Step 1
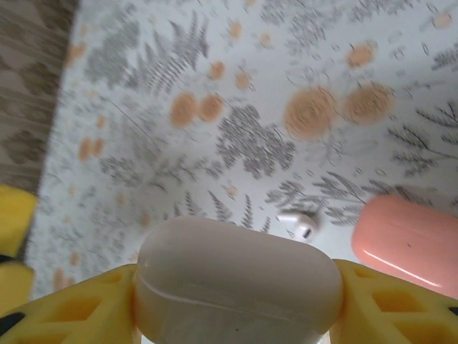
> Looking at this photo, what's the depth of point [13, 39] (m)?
~0.527 m
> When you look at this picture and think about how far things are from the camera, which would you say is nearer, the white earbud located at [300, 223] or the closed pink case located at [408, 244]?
The closed pink case
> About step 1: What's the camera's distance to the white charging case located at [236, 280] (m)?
~0.068 m
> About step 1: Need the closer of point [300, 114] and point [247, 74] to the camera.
Point [300, 114]
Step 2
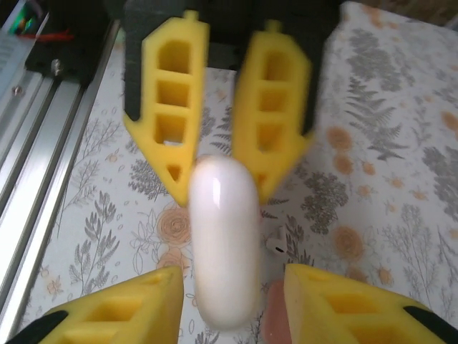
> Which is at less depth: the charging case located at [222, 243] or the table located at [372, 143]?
The charging case
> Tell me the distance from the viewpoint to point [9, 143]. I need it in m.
~0.282 m
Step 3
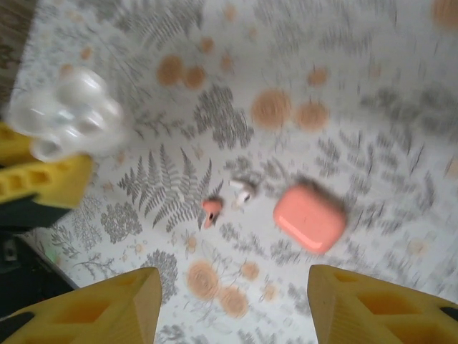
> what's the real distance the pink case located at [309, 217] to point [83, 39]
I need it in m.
~0.434 m
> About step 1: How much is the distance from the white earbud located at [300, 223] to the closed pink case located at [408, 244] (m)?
~0.068 m
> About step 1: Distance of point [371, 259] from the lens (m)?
~0.162 m
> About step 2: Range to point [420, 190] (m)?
~0.385 m
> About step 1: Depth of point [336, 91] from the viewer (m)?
~0.208 m
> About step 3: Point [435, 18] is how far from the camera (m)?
~0.225 m
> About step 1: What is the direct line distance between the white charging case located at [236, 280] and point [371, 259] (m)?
~0.126 m
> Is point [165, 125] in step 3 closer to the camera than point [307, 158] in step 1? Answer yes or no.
No
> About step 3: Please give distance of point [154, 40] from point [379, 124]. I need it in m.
~0.291 m
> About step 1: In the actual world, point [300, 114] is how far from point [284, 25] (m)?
~0.087 m
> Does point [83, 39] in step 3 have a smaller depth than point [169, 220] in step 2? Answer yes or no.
No
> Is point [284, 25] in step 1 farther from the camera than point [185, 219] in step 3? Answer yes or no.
No
